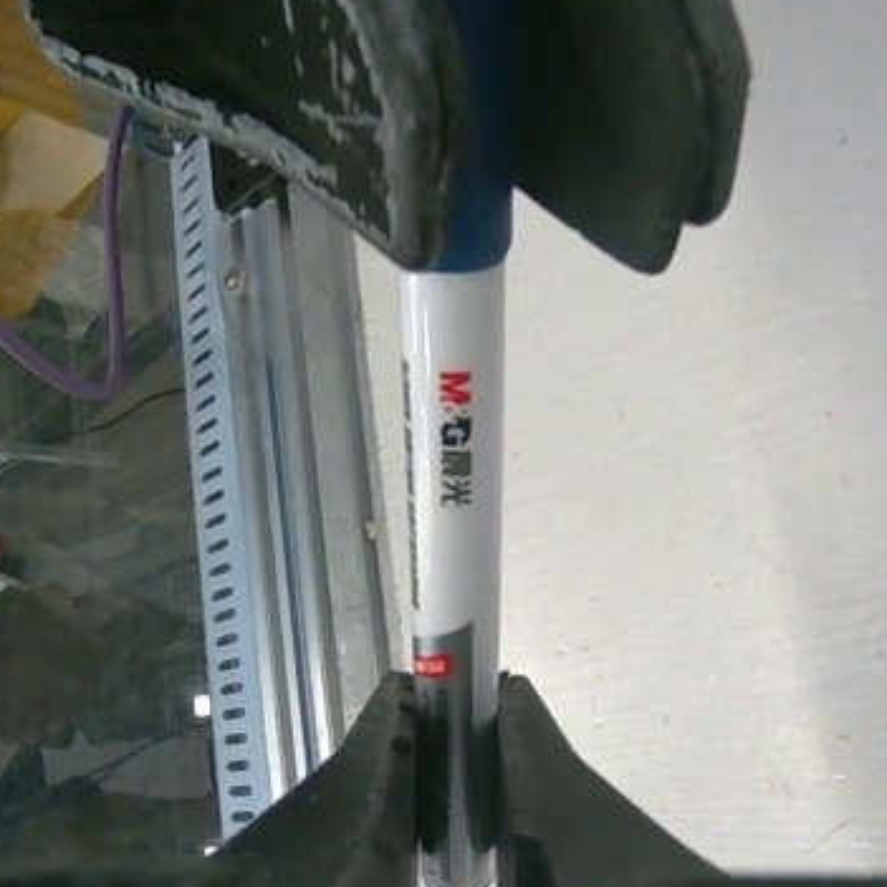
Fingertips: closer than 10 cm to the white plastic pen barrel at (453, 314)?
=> yes
